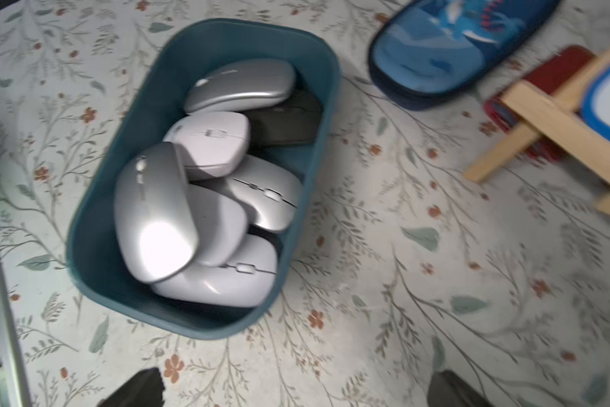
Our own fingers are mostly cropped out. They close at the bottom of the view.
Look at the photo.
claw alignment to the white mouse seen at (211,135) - 7.4 centimeters to the left; 4.5 centimeters up
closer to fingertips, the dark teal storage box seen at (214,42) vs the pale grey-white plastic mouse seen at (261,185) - The pale grey-white plastic mouse
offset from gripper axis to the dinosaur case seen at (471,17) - 16.1 centimeters to the right; 13.1 centimeters up
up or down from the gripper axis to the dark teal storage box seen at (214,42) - Up
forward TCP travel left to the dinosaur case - 25.8 centimeters
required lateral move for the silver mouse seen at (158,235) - Left
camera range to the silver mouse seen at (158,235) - 19.6 centimeters
